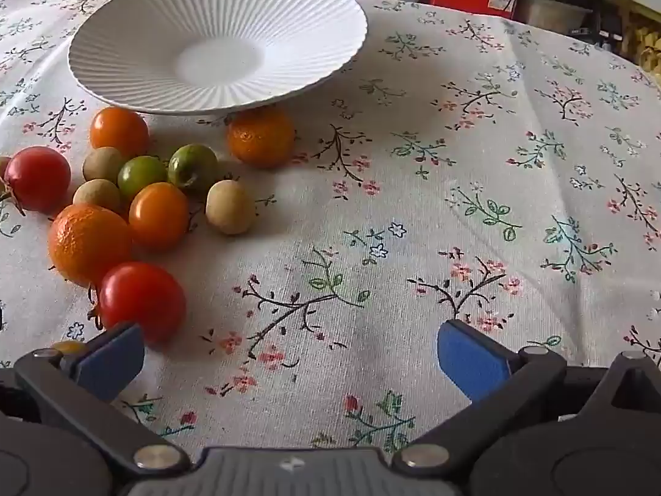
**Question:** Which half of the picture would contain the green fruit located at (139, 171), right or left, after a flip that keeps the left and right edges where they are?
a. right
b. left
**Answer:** b

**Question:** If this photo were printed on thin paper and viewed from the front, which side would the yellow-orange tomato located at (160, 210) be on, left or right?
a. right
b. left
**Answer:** b

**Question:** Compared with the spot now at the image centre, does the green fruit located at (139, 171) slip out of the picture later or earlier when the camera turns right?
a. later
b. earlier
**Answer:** b

